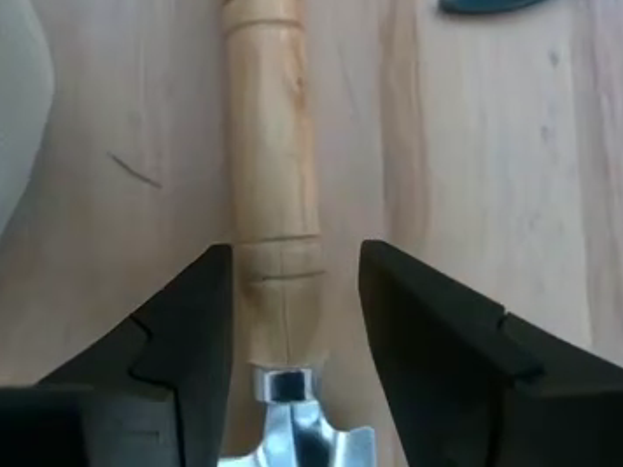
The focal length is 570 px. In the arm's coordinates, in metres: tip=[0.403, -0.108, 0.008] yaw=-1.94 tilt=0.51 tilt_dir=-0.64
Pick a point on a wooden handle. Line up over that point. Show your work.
Wooden handle: pixel (279, 261)
Where the gripper would land: (291, 262)
Error right in the image ≈ -0.004 m
Error up in the image ≈ 0.001 m
Image right, in the arm's axes = (cos(yaw), sin(yaw)) = (cos(-1.94), sin(-1.94)) = (-0.361, -0.933)
Image up, in the arm's axes = (-sin(yaw), cos(yaw)) = (0.933, -0.361)
Move = error right · image right + error up · image up = -0.004 · (-0.361, -0.933) + 0.001 · (0.933, -0.361) = (0.002, 0.003) m
Target = tip + move = (0.403, -0.108) + (0.002, 0.003) = (0.405, -0.105) m
Distance to move = √(0.002² + 0.003²) = 0.004 m
Lined up to begin with (within 0.02 m)? 0.004 < 0.02, so yes
